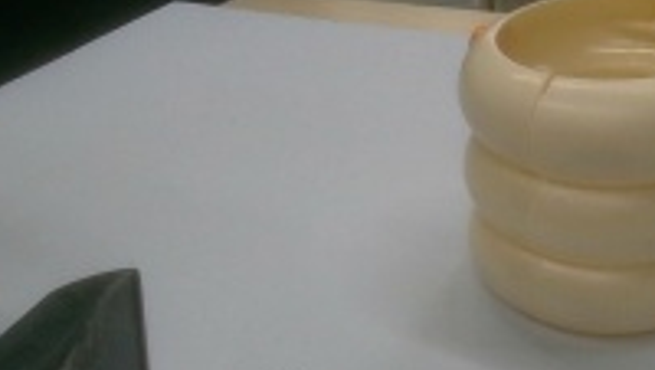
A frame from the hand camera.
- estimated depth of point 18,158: 465 millimetres.
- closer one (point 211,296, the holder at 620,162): The holder at 620,162.
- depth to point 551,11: 274 millimetres.
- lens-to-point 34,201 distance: 413 millimetres.
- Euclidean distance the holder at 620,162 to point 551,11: 87 millimetres.
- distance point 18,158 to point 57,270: 143 millimetres.
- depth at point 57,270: 352 millimetres.
